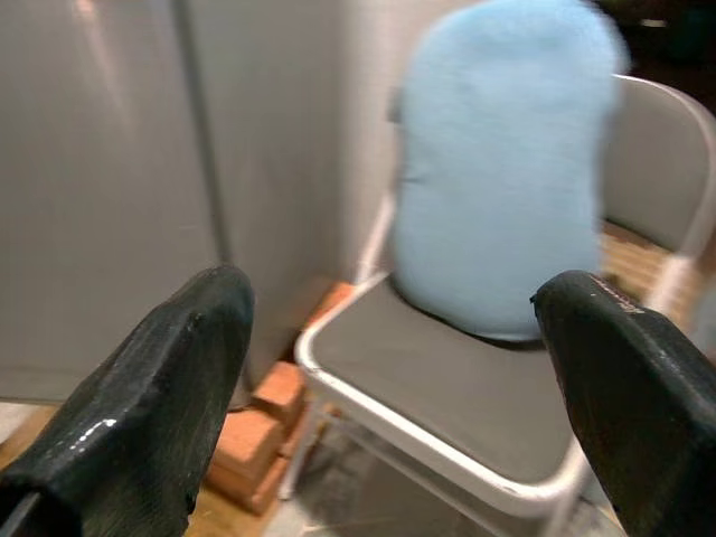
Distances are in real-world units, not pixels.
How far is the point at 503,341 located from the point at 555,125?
296mm

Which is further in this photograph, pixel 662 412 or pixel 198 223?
pixel 198 223

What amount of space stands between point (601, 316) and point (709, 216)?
618 millimetres

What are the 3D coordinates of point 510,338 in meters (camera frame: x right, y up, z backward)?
(0.206, -0.098, -0.614)

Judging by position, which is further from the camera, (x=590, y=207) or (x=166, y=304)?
(x=590, y=207)

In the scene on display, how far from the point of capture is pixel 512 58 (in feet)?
1.93

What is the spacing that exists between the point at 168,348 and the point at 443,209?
0.61 meters

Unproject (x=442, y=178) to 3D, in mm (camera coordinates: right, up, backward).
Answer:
(120, 125, -646)

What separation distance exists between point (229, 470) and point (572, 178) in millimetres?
698

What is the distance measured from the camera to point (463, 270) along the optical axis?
0.64 m

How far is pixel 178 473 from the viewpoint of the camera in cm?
6.9

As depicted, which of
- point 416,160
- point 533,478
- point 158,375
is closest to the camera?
point 158,375

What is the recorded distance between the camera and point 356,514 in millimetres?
830

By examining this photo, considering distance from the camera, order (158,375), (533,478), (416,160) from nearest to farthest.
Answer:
(158,375)
(533,478)
(416,160)

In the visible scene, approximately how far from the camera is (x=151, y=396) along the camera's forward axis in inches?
2.39

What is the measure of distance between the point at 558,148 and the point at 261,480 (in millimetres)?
706

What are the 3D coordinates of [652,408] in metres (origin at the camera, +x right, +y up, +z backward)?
(0.042, -0.021, -0.065)

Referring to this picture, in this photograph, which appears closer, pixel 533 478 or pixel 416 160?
pixel 533 478

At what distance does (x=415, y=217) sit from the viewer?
0.68 m

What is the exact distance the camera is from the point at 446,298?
0.65 metres

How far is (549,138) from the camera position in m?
0.57

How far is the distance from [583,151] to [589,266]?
0.14m

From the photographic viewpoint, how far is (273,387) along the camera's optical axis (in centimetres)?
82.6
